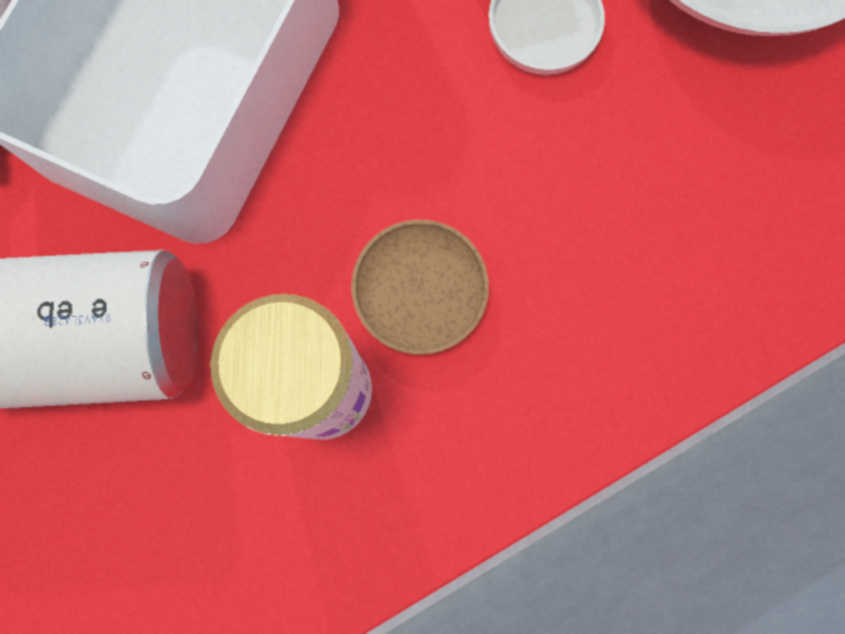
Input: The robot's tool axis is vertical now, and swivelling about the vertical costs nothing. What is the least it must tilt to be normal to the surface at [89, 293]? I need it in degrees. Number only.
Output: 15
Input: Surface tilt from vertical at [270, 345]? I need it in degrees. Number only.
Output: 90
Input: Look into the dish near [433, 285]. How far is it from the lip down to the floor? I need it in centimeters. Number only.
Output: 1
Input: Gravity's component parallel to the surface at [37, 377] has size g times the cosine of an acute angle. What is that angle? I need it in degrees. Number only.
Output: 45
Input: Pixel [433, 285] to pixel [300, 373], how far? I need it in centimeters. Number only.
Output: 15
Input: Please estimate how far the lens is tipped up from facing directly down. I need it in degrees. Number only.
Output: 10
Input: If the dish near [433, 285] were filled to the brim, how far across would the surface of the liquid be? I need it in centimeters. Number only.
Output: 7
